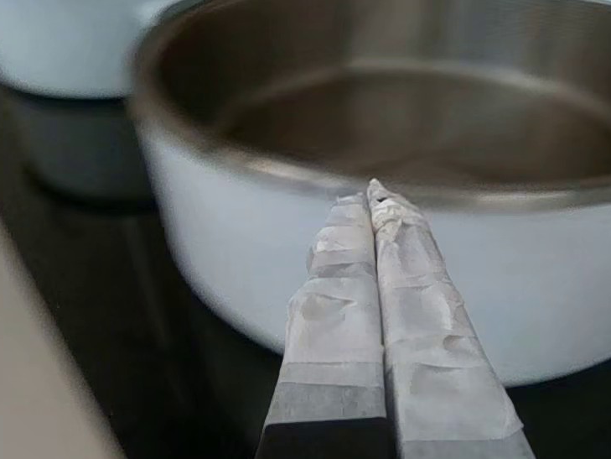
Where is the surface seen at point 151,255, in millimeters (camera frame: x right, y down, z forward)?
(-95, 16, 336)

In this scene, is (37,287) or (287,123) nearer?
(37,287)

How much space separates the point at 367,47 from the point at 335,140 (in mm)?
87

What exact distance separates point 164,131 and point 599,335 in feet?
0.647

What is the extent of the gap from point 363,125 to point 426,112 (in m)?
0.050

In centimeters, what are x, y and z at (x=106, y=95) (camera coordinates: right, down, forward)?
(-18.0, -12.2, 49.8)

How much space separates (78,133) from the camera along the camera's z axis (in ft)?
1.527

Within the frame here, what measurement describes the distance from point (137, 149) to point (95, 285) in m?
0.155

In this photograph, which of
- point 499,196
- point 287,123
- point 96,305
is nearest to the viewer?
point 499,196

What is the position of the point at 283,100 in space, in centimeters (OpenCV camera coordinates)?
(-1.6, -9.9, 41.7)

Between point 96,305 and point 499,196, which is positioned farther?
point 96,305

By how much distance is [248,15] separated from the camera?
38.7cm

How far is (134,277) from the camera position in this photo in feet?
1.054

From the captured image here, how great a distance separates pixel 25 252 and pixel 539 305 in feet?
0.994

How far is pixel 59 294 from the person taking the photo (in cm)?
31.4

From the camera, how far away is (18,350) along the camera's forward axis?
0.280m

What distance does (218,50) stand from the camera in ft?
1.230

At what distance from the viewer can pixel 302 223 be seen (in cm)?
19.4

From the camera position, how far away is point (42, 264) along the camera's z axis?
1.102ft

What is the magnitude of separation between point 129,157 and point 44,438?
0.802ft

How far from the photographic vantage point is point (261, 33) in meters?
0.398

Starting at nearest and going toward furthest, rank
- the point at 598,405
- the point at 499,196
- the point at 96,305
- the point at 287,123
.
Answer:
the point at 499,196
the point at 598,405
the point at 96,305
the point at 287,123

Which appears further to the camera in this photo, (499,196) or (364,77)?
(364,77)
